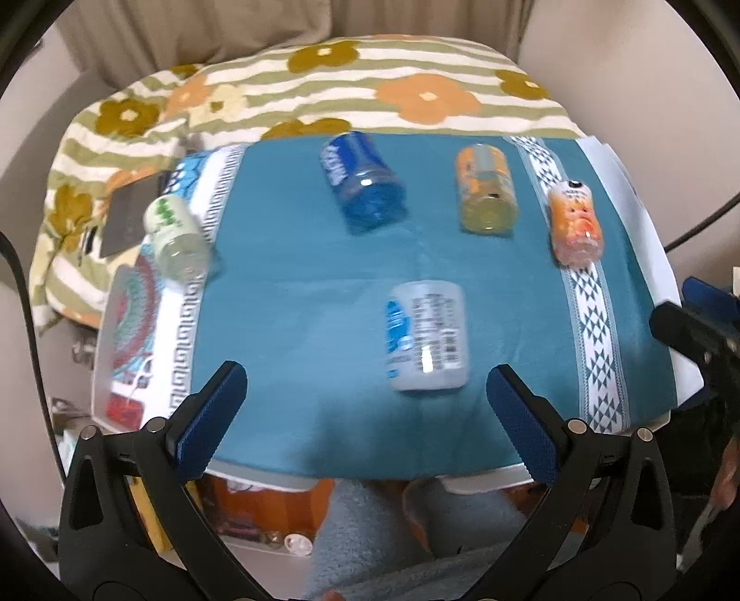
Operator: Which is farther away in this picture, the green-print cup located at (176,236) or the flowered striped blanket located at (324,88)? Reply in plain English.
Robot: I'd go with the flowered striped blanket.
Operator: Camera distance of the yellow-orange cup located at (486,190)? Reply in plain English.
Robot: Looks like 24.4cm.
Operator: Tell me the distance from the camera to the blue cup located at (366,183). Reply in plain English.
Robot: It's roughly 24.6cm from the lens.
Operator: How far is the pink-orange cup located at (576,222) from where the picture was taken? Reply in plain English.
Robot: Roughly 22.8cm from the viewpoint.
